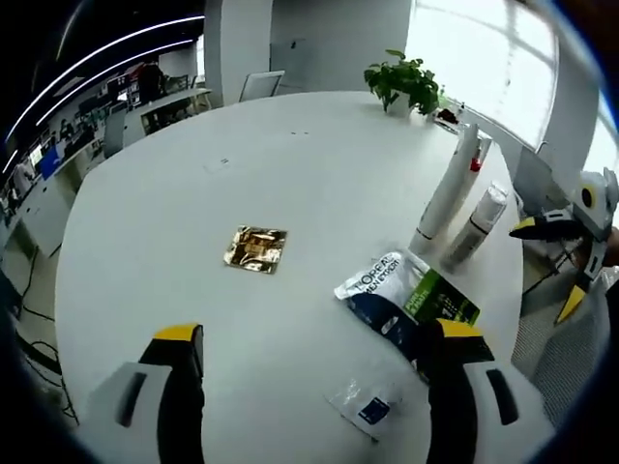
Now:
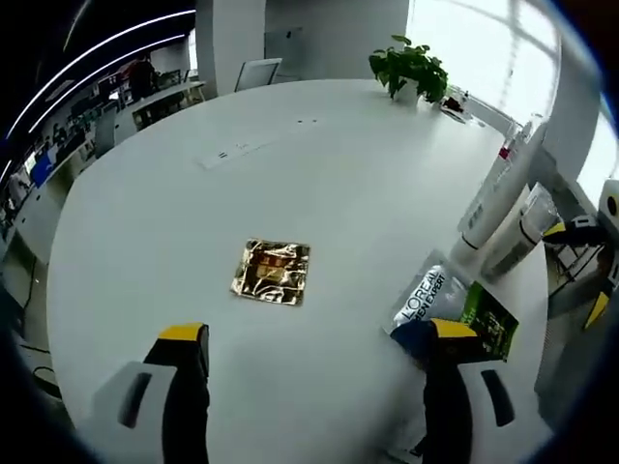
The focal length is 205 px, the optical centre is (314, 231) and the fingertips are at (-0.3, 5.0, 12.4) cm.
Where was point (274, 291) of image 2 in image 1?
[255, 262]
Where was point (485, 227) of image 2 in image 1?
[435, 219]
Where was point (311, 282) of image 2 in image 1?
[285, 258]
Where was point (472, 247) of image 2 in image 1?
[426, 238]
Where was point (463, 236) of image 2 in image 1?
[417, 228]
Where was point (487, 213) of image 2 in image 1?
[435, 206]
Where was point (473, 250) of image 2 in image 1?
[427, 241]
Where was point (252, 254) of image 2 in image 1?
[242, 236]
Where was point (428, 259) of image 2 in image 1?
[386, 247]
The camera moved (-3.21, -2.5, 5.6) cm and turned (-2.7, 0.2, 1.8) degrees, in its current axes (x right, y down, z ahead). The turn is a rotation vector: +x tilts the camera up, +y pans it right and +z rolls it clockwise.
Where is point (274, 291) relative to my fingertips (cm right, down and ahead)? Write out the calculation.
Same point in image 1: (255, 262)
Lens distortion: small
With the camera's turn undone = (255, 262) rotated by (2.7, -0.2, -1.8) degrees = (255, 254)
Shift in y = 254 − 291 = -37 px
Pixels from centre = 254 − 231 = 23 px
Depth = (focal length × move down − pixels from centre × move ahead) ÷ shift = (205 × (-2.5) − 23 × 5.6) ÷ (-37) = (-512.5 − 128.8) ÷ (-37) = -641.3 ÷ (-37) = 17.3 cm
Right of the camera ≈ -3.5 cm
Down from the camera ≈ 5.3 cm
From the fingertips = (right, down, depth) − fingertips = (-3.5, 5.3, 17.3) − (-0.3, 5.0, 12.4) = (-3.2, 0.3, 4.9) cm
Between the fingers? no
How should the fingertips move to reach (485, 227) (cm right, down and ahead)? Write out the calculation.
Same point in image 1: (435, 219)
Lens distortion: too large to triangulate
Depth by eye ≈ 15.0 cm
Right of the camera ≈ 16.9 cm
Down from the camera ≈ -0.4 cm
From the fingertips = (right, down, depth) − fingertips = (16.9, -0.4, 15.0) − (-0.3, 5.0, 12.4) = (17.2, -5.4, 2.6) cm
Between the fingers? no
